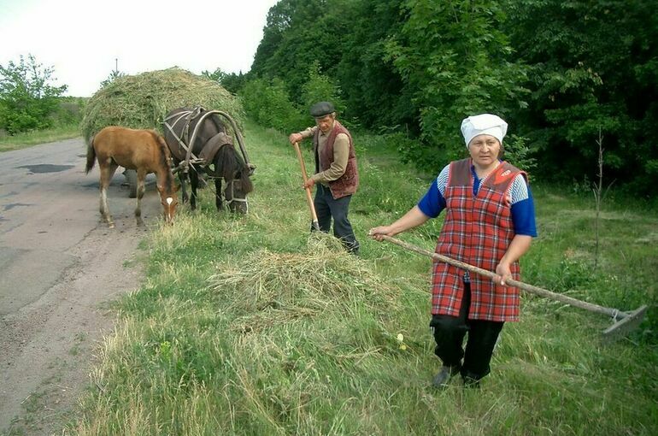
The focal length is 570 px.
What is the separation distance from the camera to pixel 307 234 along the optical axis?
6473mm

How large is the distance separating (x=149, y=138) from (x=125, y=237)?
5.16 ft

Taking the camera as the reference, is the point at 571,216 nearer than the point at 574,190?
Yes

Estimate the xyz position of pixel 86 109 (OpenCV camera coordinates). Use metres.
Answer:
(-4.74, -2.13, 11.23)

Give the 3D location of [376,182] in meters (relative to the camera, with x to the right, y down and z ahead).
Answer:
(0.92, -0.69, 11.15)

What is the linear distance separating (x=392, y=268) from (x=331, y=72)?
39.5 meters

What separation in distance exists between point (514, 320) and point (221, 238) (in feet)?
15.9

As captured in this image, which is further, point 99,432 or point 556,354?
point 556,354

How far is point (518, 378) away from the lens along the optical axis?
370cm

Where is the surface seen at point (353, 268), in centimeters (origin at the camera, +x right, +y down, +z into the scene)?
(23, 47, 538)

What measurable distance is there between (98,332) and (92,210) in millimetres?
5720

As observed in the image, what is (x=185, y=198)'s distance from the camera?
10.0m

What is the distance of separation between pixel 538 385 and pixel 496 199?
1.31 metres

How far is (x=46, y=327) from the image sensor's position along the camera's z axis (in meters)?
4.96

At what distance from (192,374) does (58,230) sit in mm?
5847

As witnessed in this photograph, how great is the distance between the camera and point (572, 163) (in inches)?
522

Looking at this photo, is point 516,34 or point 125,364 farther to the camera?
point 516,34

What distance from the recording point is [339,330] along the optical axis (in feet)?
14.1

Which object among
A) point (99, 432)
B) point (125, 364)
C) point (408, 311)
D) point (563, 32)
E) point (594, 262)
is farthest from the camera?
point (563, 32)

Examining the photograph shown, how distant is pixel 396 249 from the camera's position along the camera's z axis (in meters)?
6.90

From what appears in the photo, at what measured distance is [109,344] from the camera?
4234 mm

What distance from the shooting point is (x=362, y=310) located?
466 centimetres

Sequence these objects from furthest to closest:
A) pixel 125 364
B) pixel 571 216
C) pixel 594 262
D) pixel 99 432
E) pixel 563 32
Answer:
pixel 563 32 > pixel 571 216 > pixel 594 262 > pixel 125 364 > pixel 99 432
